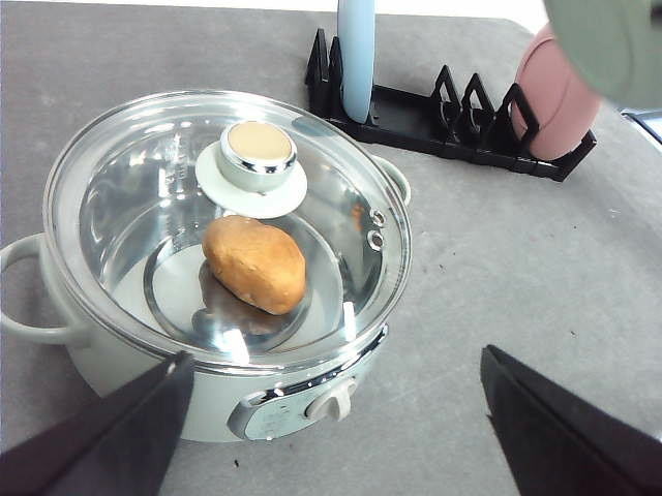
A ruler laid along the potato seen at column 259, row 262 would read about 85 millimetres.
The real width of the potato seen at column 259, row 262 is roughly 61 millimetres.
